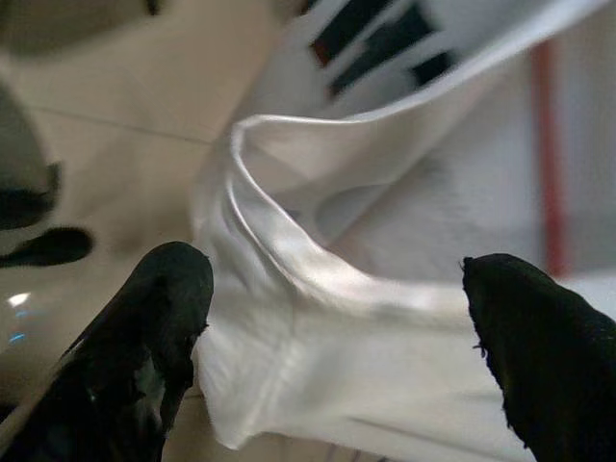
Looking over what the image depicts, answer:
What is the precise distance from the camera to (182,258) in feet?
0.294

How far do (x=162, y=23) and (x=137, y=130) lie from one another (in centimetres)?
27.6

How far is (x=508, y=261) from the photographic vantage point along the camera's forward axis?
94mm

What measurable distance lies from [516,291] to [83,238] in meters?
0.807

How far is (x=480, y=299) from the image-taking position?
9.8 cm

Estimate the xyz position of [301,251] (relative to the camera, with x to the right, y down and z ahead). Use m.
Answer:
(-0.003, 0.010, 0.151)

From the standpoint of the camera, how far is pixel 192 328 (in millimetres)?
91

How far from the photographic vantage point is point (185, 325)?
0.085m

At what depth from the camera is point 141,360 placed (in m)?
0.067

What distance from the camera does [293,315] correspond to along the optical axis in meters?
0.164

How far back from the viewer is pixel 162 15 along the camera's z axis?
92.2cm

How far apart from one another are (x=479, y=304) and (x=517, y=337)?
2.0 cm

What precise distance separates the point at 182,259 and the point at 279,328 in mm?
118

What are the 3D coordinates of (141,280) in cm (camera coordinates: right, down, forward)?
(-3.3, 1.1, 7.8)

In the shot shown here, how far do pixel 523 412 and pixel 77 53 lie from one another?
3.504 ft

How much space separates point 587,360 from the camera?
2.44 inches

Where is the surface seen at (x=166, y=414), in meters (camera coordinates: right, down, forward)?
(-0.025, 0.033, 0.068)
